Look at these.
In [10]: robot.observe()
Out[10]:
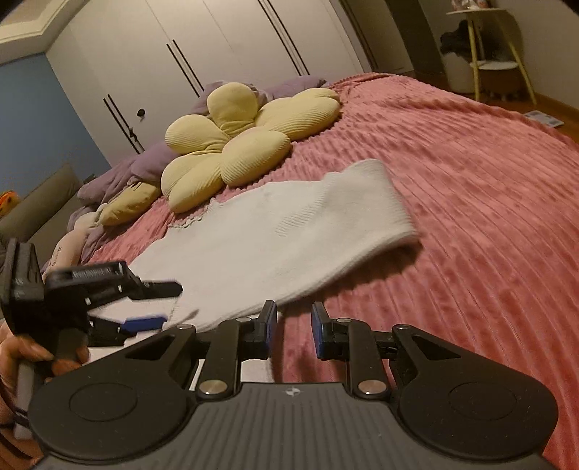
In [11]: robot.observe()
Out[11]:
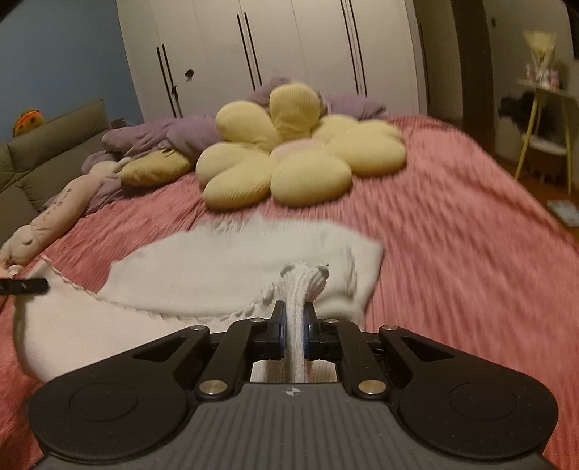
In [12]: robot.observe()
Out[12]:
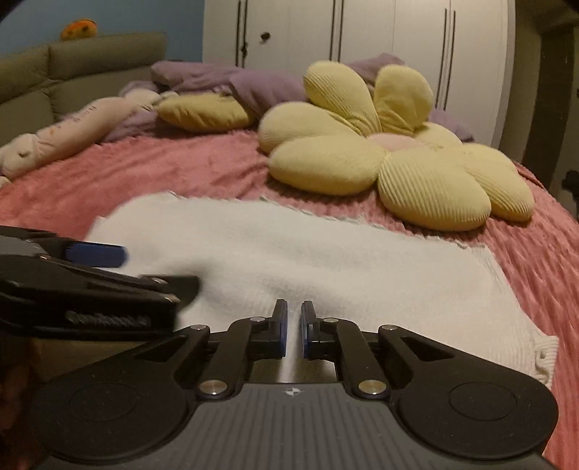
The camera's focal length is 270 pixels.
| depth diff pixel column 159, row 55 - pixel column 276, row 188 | 97 centimeters |
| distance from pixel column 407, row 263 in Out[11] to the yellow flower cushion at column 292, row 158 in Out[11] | 33 centimeters |
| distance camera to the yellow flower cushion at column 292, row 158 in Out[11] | 53 centimeters |
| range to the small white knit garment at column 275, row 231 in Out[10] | 30 centimeters |
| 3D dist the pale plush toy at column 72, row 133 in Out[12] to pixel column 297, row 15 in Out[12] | 186 centimeters |
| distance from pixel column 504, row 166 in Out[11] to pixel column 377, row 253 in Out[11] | 209 centimeters |
